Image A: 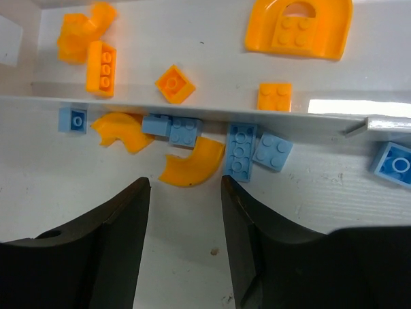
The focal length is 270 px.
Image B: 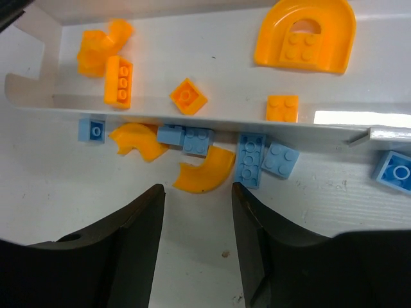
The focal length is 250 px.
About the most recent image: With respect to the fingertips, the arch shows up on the right side of the frame.
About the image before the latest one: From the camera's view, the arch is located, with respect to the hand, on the right.
